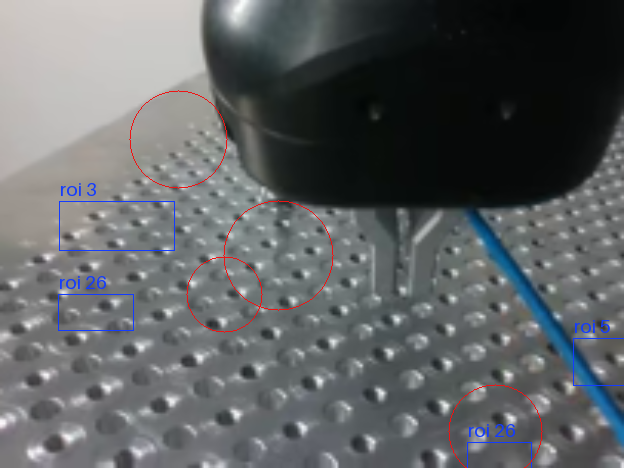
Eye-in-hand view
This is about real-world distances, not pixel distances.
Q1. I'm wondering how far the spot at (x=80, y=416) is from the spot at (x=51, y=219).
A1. The distance is about 128 millimetres.

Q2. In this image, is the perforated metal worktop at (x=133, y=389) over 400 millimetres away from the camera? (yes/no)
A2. no

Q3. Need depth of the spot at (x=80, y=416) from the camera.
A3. Its depth is about 173 millimetres.

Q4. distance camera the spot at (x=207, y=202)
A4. It's roughly 296 millimetres from the lens.

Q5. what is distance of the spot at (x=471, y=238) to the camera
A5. Approximately 276 millimetres.

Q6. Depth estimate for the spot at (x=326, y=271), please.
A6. It's about 245 millimetres away.

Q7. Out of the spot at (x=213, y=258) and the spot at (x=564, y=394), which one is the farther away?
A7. It's the spot at (x=213, y=258).

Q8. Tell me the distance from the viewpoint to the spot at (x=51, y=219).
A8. I'd estimate 275 millimetres.

